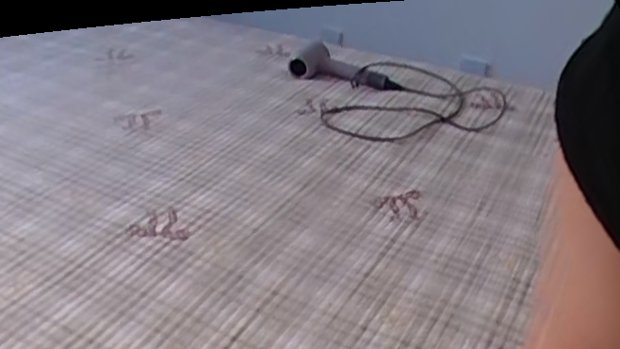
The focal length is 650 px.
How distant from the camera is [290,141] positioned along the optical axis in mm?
1251

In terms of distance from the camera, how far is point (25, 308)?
0.87 meters

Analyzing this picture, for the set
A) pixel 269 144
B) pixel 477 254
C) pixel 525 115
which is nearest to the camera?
pixel 477 254

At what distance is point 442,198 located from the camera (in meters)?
1.14

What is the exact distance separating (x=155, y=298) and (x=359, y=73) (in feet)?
2.65

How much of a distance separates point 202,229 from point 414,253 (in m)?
0.33

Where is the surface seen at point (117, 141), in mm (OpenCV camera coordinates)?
(-371, -63, 1257)

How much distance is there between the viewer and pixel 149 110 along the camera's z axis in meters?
1.35

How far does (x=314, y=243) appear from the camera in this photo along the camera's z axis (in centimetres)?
99.6

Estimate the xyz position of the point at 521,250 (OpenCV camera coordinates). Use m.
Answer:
(0.325, 0.116, 1.001)

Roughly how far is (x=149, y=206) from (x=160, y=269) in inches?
6.19

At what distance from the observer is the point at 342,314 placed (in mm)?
880

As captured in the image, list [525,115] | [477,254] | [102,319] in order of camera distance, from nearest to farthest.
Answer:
[102,319] → [477,254] → [525,115]

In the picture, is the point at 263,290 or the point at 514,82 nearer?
the point at 263,290

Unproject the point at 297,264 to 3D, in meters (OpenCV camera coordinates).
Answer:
(-0.019, 0.132, 0.953)

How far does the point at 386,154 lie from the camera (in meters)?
1.24

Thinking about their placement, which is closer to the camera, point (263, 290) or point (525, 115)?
point (263, 290)

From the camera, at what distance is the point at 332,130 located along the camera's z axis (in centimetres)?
132.5

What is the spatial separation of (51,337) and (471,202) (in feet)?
2.29

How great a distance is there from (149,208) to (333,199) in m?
0.30

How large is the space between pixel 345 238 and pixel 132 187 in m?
0.38

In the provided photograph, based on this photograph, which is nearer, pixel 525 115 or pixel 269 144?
pixel 269 144

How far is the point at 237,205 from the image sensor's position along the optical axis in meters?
1.08
